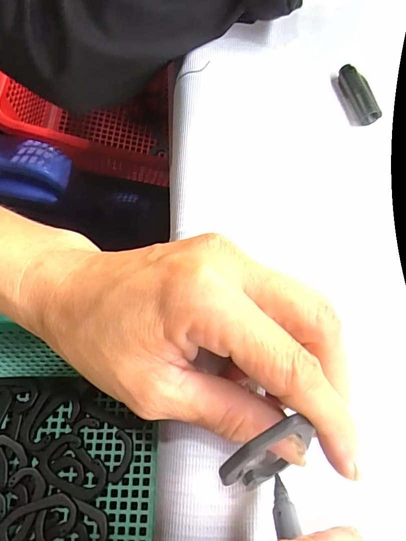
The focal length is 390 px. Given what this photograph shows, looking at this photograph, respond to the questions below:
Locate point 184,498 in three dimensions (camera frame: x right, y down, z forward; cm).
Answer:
(-0.7, 8.9, 15.2)

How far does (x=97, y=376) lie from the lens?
13.9 centimetres

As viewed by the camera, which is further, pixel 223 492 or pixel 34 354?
pixel 34 354

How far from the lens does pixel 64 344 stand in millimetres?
142

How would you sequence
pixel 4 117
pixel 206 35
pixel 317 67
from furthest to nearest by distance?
pixel 4 117, pixel 317 67, pixel 206 35

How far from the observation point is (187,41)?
0.24 m

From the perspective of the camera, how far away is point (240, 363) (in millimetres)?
121

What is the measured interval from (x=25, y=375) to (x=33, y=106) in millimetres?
333

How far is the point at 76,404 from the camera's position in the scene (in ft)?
1.03

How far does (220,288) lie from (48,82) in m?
0.19

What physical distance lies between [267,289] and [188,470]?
8.2 centimetres

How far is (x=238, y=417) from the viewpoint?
13.2 cm

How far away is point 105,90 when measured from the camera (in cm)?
24.9

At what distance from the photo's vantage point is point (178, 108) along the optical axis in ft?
0.85

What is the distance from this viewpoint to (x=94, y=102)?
25.9cm

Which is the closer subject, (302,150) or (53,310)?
(53,310)

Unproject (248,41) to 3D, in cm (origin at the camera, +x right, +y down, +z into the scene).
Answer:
(3.0, -15.2, 25.9)

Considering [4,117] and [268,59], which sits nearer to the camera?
[268,59]

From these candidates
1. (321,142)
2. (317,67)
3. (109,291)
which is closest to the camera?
(109,291)

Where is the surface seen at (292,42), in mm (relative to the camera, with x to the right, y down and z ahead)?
(59, -151, 261)

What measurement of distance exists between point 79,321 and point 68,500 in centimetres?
21.4

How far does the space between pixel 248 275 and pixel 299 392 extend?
40 millimetres

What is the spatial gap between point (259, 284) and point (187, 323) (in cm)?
2.8
